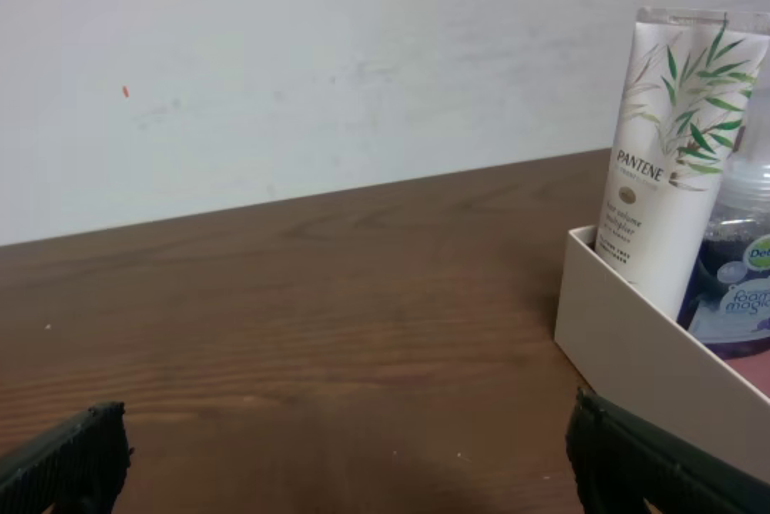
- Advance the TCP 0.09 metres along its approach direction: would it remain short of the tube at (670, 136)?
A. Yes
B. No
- A
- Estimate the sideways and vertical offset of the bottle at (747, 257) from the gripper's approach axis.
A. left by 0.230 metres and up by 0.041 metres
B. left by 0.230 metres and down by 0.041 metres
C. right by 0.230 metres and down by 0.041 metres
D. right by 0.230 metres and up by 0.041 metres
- C
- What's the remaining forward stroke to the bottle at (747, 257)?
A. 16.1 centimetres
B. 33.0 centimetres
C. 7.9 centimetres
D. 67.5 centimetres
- A
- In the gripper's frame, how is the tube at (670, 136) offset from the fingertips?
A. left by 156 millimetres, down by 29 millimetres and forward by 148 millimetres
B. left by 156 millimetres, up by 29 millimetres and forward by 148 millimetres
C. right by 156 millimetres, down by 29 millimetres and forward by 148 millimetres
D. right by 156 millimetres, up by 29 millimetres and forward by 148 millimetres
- D
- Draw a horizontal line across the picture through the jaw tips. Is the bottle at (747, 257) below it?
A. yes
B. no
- B
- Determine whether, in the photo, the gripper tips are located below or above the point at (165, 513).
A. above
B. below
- A
